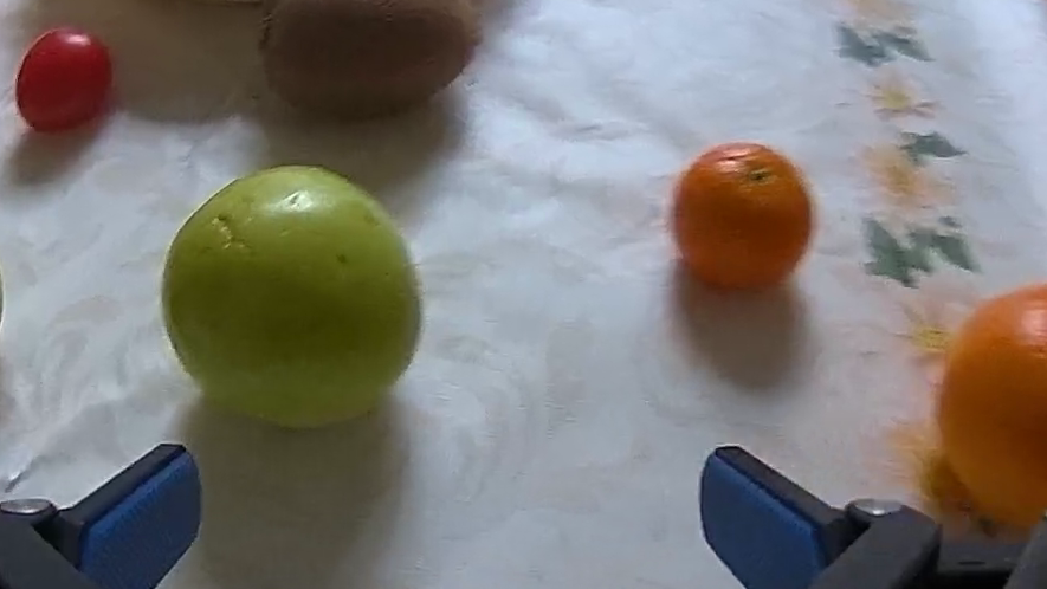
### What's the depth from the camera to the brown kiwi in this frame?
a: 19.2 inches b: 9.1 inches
b

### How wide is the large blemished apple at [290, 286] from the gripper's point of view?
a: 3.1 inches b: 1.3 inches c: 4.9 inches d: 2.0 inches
d

